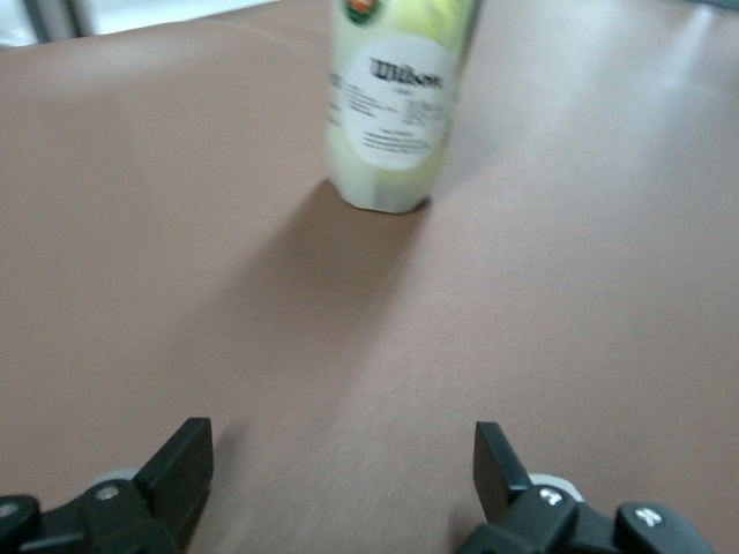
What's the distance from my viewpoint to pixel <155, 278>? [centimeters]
Its depth is about 21.4cm.
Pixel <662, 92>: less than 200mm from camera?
No.
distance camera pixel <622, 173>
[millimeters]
Around 367mm.
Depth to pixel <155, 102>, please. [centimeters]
That's 34.7cm.
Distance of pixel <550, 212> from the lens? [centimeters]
30.5cm, roughly.
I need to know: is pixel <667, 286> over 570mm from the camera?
No.
